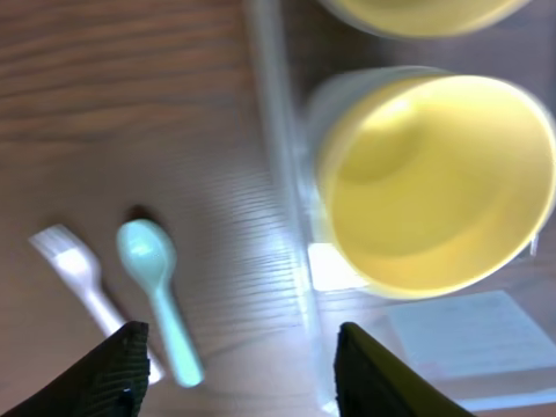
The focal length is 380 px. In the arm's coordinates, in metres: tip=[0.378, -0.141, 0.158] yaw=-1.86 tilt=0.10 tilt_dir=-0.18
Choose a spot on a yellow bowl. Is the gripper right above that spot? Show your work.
Yellow bowl: pixel (443, 160)
Where the gripper would land: (236, 170)
Gap right in the image ≈ 0.094 m
Gap up in the image ≈ 0.027 m
Image right, in the arm's axes = (cos(yaw), sin(yaw)) = (cos(-1.86), sin(-1.86)) = (-0.285, -0.958)
Image up, in the arm's axes = (-sin(yaw), cos(yaw)) = (0.958, -0.285)
Move = gap right × image right + gap up × image up = 0.094 × (-0.285, -0.958) + 0.027 × (0.958, -0.285) = (-0.001, -0.098) m
New position = tip + move = (0.378, -0.141) + (-0.001, -0.098) = (0.377, -0.239) m
Distance to move = √((-0.001)² + (-0.098)²) = 0.098 m
Lined up (within 0.02 m)? 0.098 ≥ 0.02, so no
